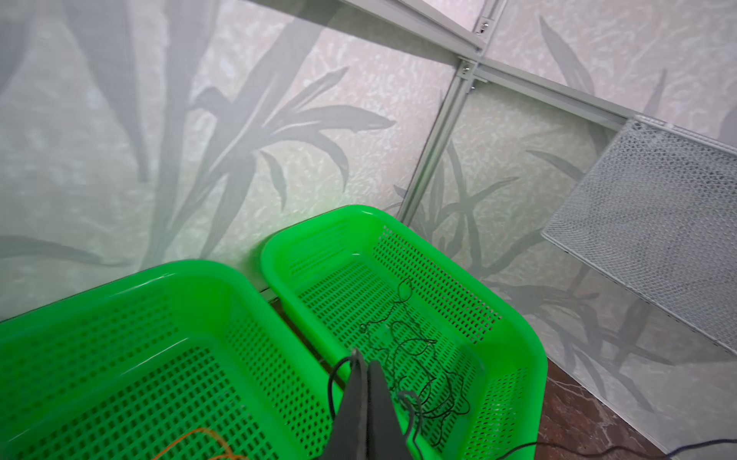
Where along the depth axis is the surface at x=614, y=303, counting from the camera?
463 mm.
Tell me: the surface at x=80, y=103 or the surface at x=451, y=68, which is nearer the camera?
The surface at x=80, y=103.
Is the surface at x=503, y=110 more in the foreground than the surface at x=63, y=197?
Nope.
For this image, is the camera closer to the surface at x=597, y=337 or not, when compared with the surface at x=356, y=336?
Nope.
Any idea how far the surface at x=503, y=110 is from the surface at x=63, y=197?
605 mm.
